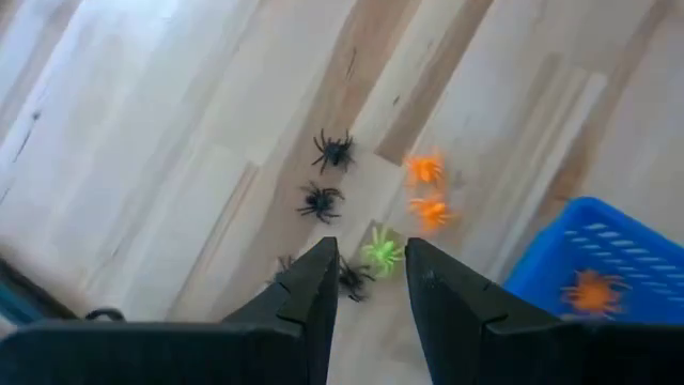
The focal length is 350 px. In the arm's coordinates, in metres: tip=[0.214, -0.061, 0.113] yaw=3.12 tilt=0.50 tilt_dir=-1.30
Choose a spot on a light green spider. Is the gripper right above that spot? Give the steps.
Light green spider: pixel (381, 252)
Where the gripper would land: (389, 247)
Offset right in the picture ~ -0.006 m
Offset up in the picture ~ -0.004 m
Picture right, in the arm's axes = (cos(yaw), sin(yaw)) = (cos(3.12), sin(3.12)) = (-1.000, 0.022)
Picture up, in the arm's axes = (-sin(yaw), cos(yaw)) = (-0.022, -1.000)
Move = offset right * picture right + offset up * picture up = -0.006 * (-1.000, 0.022) + (-0.004) * (-0.022, -1.000) = (0.006, 0.004) m
Goal = tip + move = (0.214, -0.061) + (0.006, 0.004) = (0.220, -0.057) m
Length of the move = sqrt(0.006**2 + 0.004**2) = 0.007 m
Lined up (within 0.02 m)? 0.007 < 0.02, so yes
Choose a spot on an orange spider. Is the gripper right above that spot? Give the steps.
Orange spider: pixel (592, 297)
Where the gripper would land: (389, 247)
Offset right in the picture ~ 0.122 m
Offset up in the picture ~ -0.030 m
Picture right, in the arm's axes = (cos(yaw), sin(yaw)) = (cos(3.12), sin(3.12)) = (-1.000, 0.022)
Picture up, in the arm's axes = (-sin(yaw), cos(yaw)) = (-0.022, -1.000)
Move = offset right * picture right + offset up * picture up = 0.122 * (-1.000, 0.022) + (-0.030) * (-0.022, -1.000) = (-0.121, 0.033) m
Goal = tip + move = (0.214, -0.061) + (-0.121, 0.033) = (0.093, -0.028) m
Length of the move = sqrt((-0.121)**2 + 0.033**2) = 0.125 m
Lined up (within 0.02 m)? 0.125 >= 0.02, so no
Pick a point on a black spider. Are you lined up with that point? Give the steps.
Black spider: pixel (319, 199)
Where the gripper would land: (389, 247)
Offset right in the picture ~ -0.049 m
Offset up in the picture ~ 0.033 m
Picture right, in the arm's axes = (cos(yaw), sin(yaw)) = (cos(3.12), sin(3.12)) = (-1.000, 0.022)
Picture up, in the arm's axes = (-sin(yaw), cos(yaw)) = (-0.022, -1.000)
Move = offset right * picture right + offset up * picture up = -0.049 * (-1.000, 0.022) + 0.033 * (-0.022, -1.000) = (0.048, -0.034) m
Goal = tip + move = (0.214, -0.061) + (0.048, -0.034) = (0.262, -0.095) m
Length of the move = sqrt(0.048**2 + (-0.034)**2) = 0.059 m
Lined up (within 0.02 m)? 0.059 >= 0.02, so no
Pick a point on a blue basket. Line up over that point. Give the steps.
Blue basket: pixel (594, 240)
Where the gripper would land: (389, 247)
Offset right in the picture ~ 0.114 m
Offset up in the picture ~ 0.004 m
Picture right, in the arm's axes = (cos(yaw), sin(yaw)) = (cos(3.12), sin(3.12)) = (-1.000, 0.022)
Picture up, in the arm's axes = (-sin(yaw), cos(yaw)) = (-0.022, -1.000)
Move = offset right * picture right + offset up * picture up = 0.114 * (-1.000, 0.022) + 0.004 * (-0.022, -1.000) = (-0.114, -0.001) m
Goal = tip + move = (0.214, -0.061) + (-0.114, -0.001) = (0.100, -0.062) m
Length of the move = sqrt((-0.114)**2 + (-0.001)**2) = 0.114 m
Lined up to begin with (within 0.02 m)? 0.114 >= 0.02, so no
